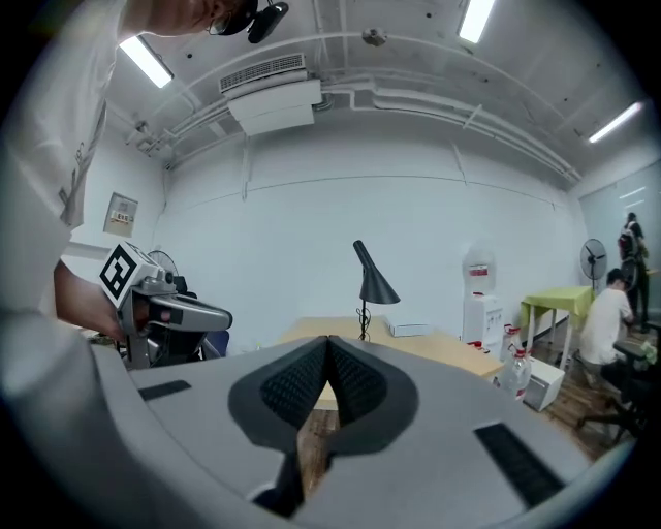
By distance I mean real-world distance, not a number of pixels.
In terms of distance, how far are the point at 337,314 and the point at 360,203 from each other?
1112 mm

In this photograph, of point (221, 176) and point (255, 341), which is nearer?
point (255, 341)

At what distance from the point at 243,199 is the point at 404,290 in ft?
6.59

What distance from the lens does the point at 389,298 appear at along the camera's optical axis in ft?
1.64

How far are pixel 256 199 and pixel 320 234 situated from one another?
86.9 centimetres

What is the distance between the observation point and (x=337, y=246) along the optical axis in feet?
4.82

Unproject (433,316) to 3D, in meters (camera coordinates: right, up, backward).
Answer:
(0.991, -0.544, -1.320)

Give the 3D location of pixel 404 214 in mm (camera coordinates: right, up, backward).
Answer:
(727, 469, -1447)

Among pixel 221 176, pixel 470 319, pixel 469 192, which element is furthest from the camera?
pixel 221 176

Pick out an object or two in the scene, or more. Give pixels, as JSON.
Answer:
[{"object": "water dispenser", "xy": [477, 296]}, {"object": "wall poster", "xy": [120, 214]}]

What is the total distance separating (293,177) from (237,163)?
927mm

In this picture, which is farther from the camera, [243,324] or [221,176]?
[221,176]

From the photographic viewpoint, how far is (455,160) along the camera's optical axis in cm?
146.6

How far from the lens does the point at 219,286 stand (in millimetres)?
1548

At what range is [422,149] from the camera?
151.8 cm

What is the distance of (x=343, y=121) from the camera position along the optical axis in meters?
1.66

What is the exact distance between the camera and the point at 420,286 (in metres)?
1.36

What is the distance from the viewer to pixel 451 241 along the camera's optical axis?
137.6 centimetres
